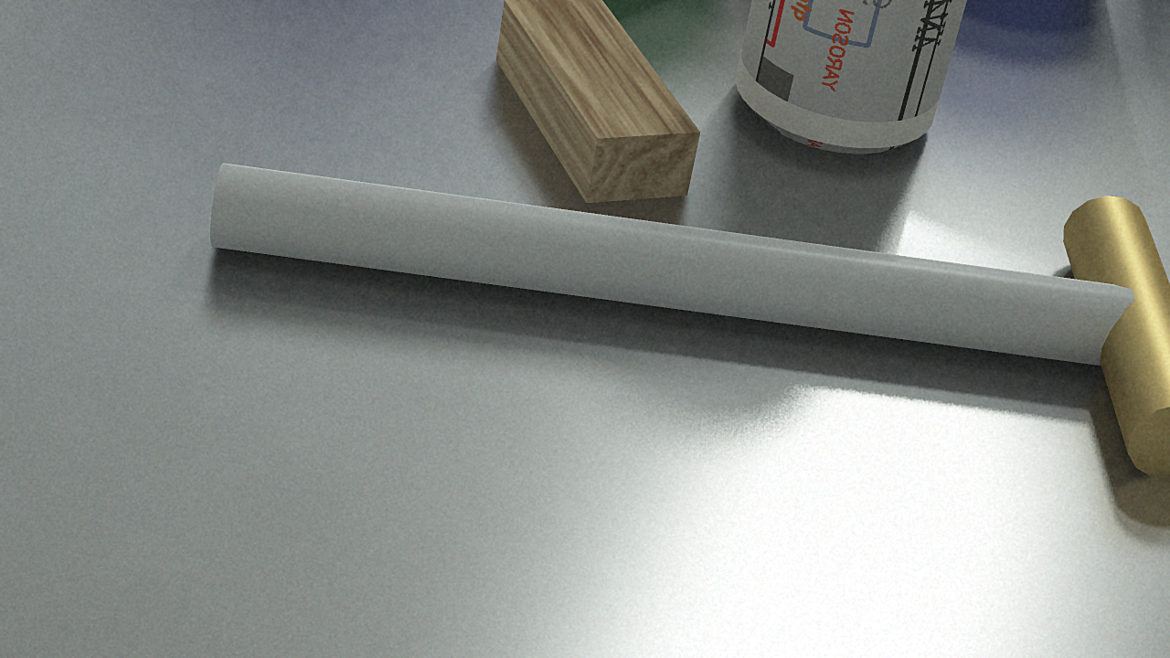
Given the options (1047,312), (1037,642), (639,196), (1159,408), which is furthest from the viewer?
(639,196)

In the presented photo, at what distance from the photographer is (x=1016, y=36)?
80.6cm

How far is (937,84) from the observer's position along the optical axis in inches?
27.79

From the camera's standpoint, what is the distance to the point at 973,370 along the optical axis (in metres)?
0.61

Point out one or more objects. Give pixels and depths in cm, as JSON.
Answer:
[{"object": "hammer", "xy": [749, 275], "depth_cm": 60.2}]

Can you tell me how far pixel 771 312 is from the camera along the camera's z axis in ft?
1.99

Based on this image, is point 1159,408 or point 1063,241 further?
point 1063,241

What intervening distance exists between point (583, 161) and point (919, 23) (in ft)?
0.40

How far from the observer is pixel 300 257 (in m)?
0.60

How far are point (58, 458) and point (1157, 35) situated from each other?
497 millimetres

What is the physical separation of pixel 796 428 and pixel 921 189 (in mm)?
151

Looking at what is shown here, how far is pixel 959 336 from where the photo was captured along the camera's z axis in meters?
0.61

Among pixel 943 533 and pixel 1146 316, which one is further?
pixel 1146 316

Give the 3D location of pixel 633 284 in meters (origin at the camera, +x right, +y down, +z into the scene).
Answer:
(0.014, -0.013, 0.602)

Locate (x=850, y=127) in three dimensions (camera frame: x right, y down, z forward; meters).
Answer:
(0.090, -0.068, 0.698)

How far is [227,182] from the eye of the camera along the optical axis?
594 mm

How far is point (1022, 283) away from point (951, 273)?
0.84 inches

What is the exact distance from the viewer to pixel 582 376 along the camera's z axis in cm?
58.4
